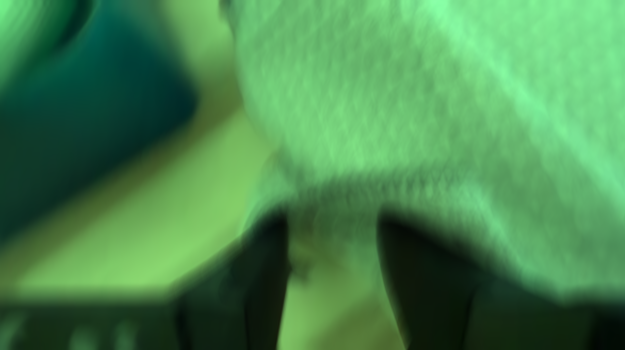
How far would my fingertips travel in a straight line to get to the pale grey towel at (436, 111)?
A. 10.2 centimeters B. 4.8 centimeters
B
